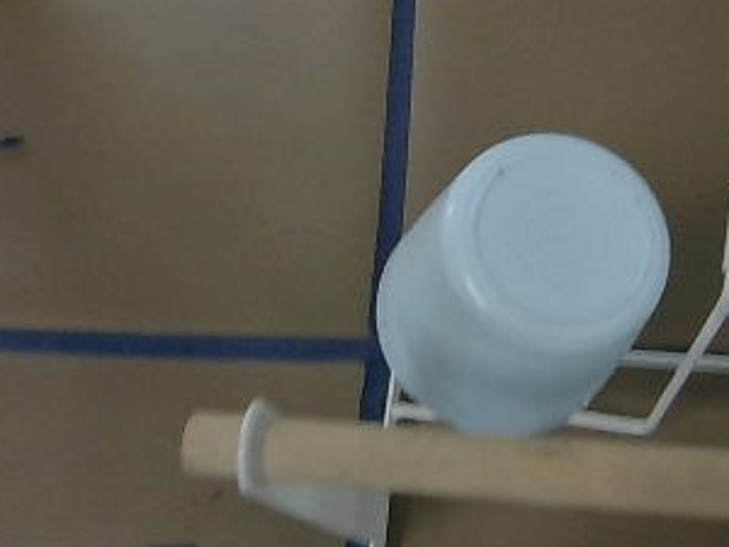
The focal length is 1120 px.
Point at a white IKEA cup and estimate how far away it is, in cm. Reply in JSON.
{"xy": [518, 292], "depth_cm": 26.7}
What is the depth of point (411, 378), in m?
0.302
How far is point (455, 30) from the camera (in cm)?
47.6
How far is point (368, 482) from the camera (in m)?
0.236
